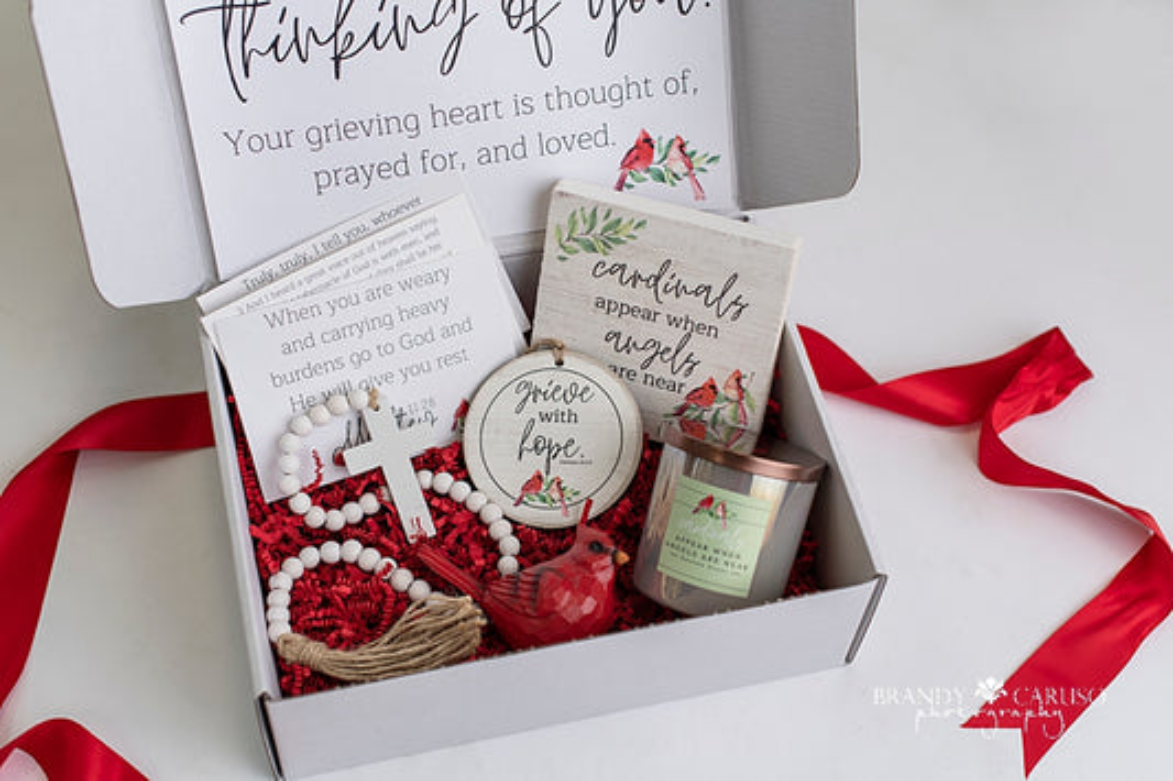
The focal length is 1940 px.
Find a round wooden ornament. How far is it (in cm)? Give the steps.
Location: (553, 436)
Edge pixels: (485, 493), (617, 379)
Apparent size = sqrt((617 - 485)^2 + (493 - 379)^2) = 174 px
Actual size: about 9.0 cm
Depth = focal length * actual size / apparent size = 1940 * 9.0 / 174 = 100.3 cm
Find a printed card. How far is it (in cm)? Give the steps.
Location: (359, 258)
Edge pixels: (201, 298), (483, 232)
Apparent size = sqrt((483 - 201)^2 + (298 - 232)^2) = 290 px
Actual size: about 14.9 cm
Depth = focal length * actual size / apparent size = 1940 * 14.9 / 290 = 99.7 cm
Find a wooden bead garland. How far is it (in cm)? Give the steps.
Location: (370, 559)
Edge pixels: (298, 416), (428, 667)
Apparent size = sqrt((428 - 298)^2 + (667 - 416)^2) = 283 px
Actual size: about 13.3 cm
Depth = focal length * actual size / apparent size = 1940 * 13.3 / 283 = 91.2 cm
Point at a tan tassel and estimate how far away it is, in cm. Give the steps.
Location: (399, 643)
Edge pixels: (284, 658), (483, 625)
Apparent size = sqrt((483 - 284)^2 + (658 - 625)^2) = 202 px
Actual size: about 9.4 cm
Depth = focal length * actual size / apparent size = 1940 * 9.4 / 202 = 90.3 cm
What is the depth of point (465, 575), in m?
0.95
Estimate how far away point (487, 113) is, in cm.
100.7
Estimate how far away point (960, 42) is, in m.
1.25
